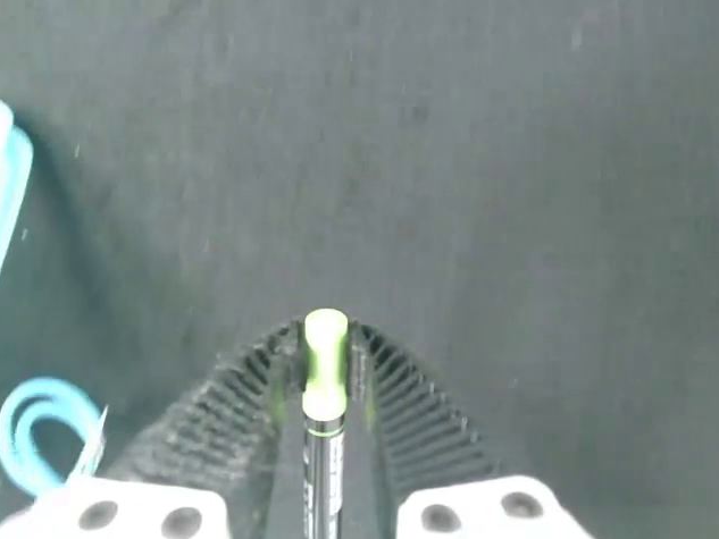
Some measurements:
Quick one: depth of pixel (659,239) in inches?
~9.8 inches
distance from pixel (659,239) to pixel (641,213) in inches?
~0.6 inches
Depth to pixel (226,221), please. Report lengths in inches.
~9.7 inches
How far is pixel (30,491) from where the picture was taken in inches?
~10.5 inches
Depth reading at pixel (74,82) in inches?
~9.2 inches
